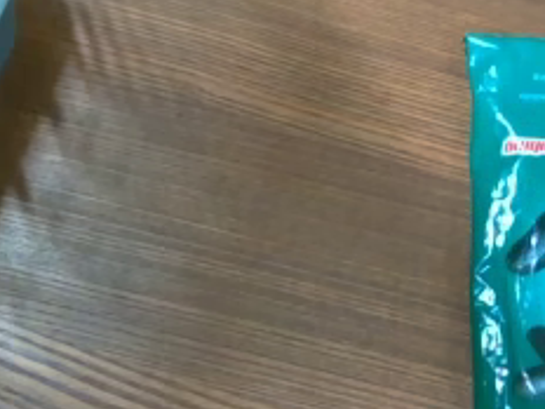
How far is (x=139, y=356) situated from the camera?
11.93 inches

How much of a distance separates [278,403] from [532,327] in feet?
0.34

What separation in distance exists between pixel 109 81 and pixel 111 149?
34 mm

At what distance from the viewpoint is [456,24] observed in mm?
367

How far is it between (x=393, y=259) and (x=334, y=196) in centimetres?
3.7

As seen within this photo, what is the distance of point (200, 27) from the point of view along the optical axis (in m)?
0.36

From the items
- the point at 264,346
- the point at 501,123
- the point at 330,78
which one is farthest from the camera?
the point at 330,78

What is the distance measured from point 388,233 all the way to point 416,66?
83 millimetres

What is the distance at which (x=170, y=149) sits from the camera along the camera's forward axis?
33.6 centimetres

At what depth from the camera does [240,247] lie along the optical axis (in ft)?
1.05

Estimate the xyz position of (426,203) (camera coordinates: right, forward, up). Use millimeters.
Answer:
(66, 333, 0)

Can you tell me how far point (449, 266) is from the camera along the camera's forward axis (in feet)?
1.06

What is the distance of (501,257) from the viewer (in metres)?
0.31

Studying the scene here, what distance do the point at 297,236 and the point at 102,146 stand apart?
0.309 ft

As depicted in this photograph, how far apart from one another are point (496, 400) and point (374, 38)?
0.17m

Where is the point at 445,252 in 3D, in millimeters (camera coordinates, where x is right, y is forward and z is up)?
(73, 326, -21)

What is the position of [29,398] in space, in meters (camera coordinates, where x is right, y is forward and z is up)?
(-0.096, 0.295, -0.076)

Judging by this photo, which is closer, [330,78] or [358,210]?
[358,210]

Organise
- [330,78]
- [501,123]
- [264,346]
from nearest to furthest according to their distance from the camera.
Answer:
[264,346] < [501,123] < [330,78]

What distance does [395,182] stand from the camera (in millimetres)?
336

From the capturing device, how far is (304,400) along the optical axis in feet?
0.98

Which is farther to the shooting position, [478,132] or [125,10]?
[125,10]
